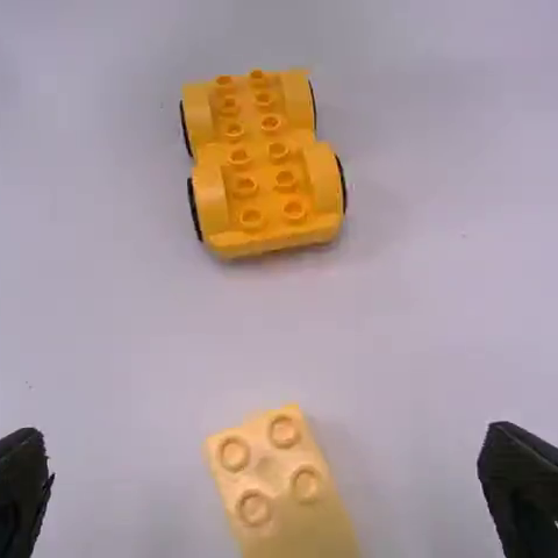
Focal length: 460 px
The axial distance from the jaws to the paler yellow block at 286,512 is 1.6 cm.
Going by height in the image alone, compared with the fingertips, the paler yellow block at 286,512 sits lower.
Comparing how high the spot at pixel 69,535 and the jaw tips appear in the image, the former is lower.
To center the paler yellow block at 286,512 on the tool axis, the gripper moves 0.6 cm right and 3.9 cm down.
